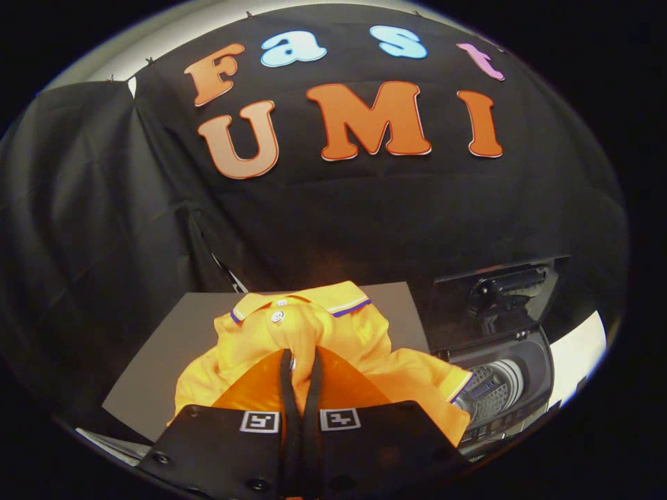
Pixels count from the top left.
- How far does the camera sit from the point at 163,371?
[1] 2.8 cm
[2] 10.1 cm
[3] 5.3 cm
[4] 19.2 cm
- [4]
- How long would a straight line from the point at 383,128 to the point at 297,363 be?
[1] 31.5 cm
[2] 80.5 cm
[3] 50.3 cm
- [2]
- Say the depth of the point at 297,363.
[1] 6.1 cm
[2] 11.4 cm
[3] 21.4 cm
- [2]
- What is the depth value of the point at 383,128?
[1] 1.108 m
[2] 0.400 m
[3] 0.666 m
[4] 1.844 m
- [3]
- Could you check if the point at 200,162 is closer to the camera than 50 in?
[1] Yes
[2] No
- [1]
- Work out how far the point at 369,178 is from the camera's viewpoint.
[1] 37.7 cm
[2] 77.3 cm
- [2]
